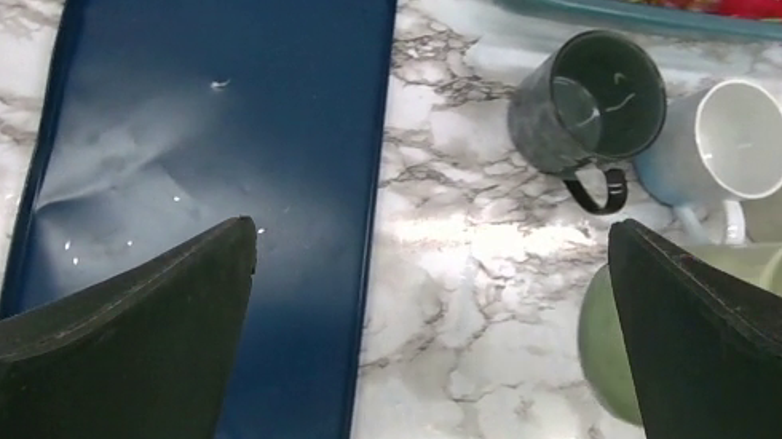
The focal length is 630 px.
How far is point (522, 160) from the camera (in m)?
0.49
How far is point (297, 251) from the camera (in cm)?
42.4
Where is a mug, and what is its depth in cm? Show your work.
Pixel: (589, 106)
Edge pixels: (548, 173), (647, 56)
Size in pixels = √((647 - 548)² + (173 - 56)²) = 153 px
Physical size ≈ 11.1 cm
Depth = focal length · physical size / size in pixels = 630 · 11.1 / 153 = 45.7 cm
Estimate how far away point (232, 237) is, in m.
0.14
